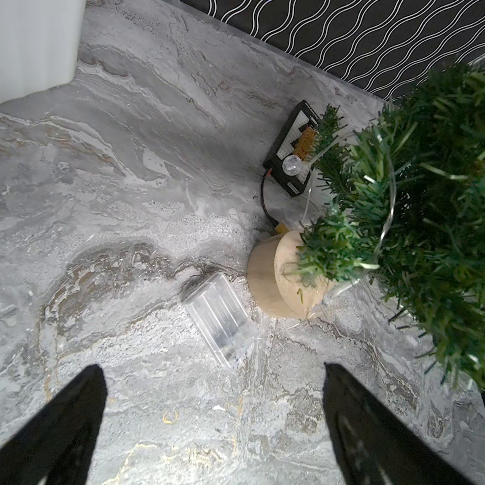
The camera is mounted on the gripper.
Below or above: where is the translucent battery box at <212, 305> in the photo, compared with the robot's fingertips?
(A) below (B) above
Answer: B
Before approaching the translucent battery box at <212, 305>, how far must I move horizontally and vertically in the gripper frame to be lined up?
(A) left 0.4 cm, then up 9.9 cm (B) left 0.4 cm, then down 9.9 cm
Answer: B
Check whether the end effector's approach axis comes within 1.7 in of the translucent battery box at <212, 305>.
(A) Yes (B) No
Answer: B
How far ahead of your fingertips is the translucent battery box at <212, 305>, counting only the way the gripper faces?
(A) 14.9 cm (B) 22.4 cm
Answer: A
